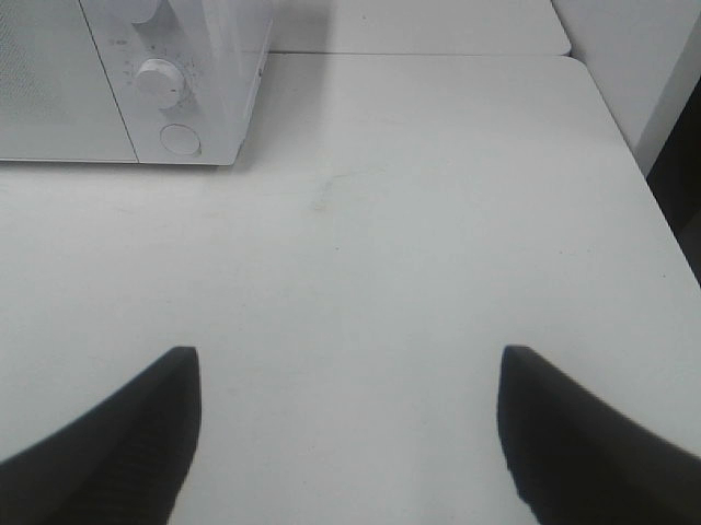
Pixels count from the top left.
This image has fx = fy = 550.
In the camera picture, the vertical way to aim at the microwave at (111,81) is up.
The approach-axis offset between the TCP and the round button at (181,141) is 40.9 centimeters.
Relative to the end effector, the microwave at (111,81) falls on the left.
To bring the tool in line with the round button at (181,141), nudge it left.
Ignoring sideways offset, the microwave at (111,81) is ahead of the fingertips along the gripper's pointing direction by 38.5 centimeters.
